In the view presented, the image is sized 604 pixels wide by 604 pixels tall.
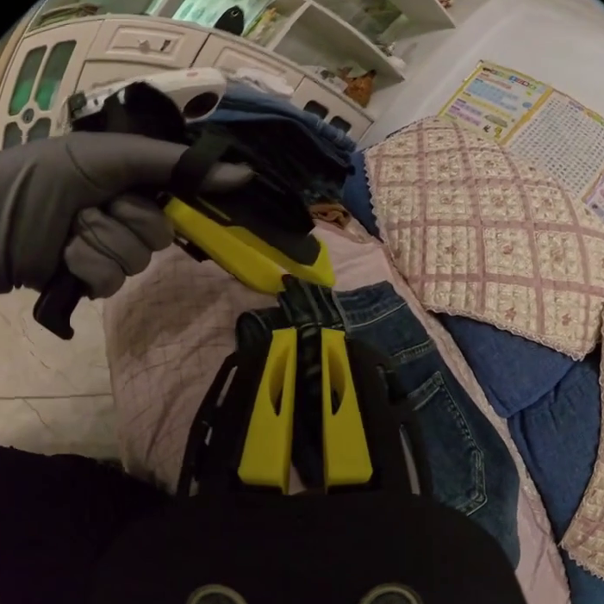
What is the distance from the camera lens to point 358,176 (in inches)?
39.74

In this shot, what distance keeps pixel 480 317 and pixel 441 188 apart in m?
0.526

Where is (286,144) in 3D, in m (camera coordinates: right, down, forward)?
(-0.051, -0.449, 0.618)

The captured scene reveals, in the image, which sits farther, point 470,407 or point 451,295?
point 451,295

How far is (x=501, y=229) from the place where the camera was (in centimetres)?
62.7

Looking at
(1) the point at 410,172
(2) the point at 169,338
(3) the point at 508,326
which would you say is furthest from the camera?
(1) the point at 410,172

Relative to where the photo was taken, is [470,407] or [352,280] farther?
[352,280]

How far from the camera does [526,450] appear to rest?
0.449 m

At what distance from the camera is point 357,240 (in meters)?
0.805

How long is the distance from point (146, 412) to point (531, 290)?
943 mm

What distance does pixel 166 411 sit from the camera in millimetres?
233

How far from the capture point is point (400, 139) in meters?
1.001

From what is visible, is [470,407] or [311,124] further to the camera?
[311,124]

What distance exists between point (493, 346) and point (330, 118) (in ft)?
5.430

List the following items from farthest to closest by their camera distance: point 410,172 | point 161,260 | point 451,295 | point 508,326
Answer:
point 410,172
point 451,295
point 508,326
point 161,260

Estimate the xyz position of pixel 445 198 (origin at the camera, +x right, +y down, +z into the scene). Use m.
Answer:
(0.523, -0.405, 0.773)

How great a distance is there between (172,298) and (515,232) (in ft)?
3.147

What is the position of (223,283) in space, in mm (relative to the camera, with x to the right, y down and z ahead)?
(-122, -31, 369)

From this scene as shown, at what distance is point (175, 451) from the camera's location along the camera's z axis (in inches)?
8.18

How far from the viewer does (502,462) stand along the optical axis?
24.1cm

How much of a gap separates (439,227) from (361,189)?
397 mm

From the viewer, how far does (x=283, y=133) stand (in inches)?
23.01

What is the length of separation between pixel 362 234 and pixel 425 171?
41.3cm
